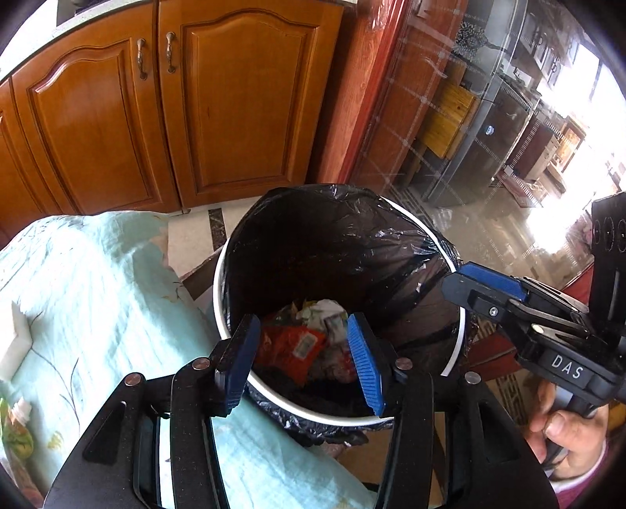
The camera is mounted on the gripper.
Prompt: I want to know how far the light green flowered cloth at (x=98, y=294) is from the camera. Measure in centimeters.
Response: 15.5 centimeters

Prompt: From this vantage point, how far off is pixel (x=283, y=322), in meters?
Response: 0.259 meters

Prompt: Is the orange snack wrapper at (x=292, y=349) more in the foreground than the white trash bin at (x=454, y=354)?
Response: no

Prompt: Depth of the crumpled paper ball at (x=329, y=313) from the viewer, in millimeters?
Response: 258 millimeters

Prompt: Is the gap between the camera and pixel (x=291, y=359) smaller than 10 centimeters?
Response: no

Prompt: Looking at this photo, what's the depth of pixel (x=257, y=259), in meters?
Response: 0.211 meters

